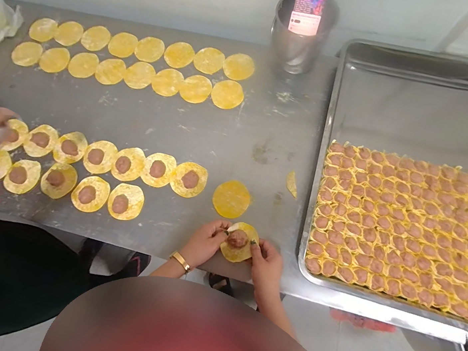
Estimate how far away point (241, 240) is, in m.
0.476
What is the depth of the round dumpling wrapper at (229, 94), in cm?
61.7
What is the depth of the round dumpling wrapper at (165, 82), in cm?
63.7
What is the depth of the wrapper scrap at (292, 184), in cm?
54.9
